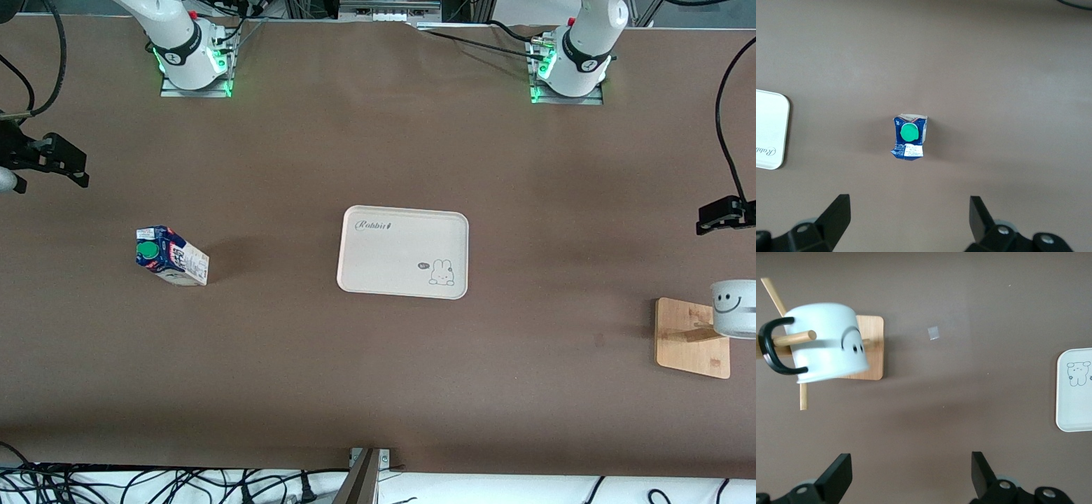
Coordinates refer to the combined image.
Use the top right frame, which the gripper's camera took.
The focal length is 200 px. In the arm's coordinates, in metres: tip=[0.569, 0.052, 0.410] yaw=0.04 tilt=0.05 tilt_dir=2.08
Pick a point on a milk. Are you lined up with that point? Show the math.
Milk: at (909, 137)
Going straight down, the gripper lands at: (921, 150)
Offset right in the image ~ -0.021 m
Offset up in the image ~ 0.024 m
Image right, in the arm's axes = (cos(yaw), sin(yaw)) = (cos(0.04), sin(0.04)) = (0.999, 0.040)
Image up, in the arm's axes = (-sin(yaw), cos(yaw)) = (-0.040, 0.999)
Move = offset right * image right + offset up * image up = -0.021 * (0.999, 0.040) + 0.024 * (-0.040, 0.999) = (-0.022, 0.023) m
Goal = tip + move = (0.569, 0.052) + (-0.022, 0.023) = (0.547, 0.075) m
Distance to move = sqrt((-0.022)**2 + 0.023**2) = 0.032 m
Lined up (within 0.02 m)? 0.032 >= 0.02, so no
